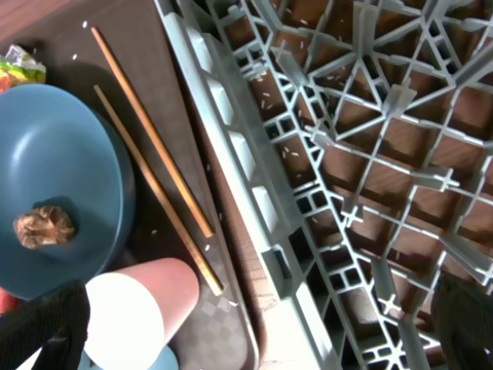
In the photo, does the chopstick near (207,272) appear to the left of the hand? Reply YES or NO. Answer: YES
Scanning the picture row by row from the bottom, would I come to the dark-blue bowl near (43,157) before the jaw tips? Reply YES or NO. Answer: NO
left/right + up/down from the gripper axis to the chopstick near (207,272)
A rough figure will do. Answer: left: 0.05 m, down: 0.13 m
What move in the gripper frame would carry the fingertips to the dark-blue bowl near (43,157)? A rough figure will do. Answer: left: 0.24 m, down: 0.05 m, forward: 0.26 m
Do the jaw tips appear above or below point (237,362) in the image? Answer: above
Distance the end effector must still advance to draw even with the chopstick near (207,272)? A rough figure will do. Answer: 0.18 m
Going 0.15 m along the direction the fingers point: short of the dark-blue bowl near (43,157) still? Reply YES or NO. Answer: YES
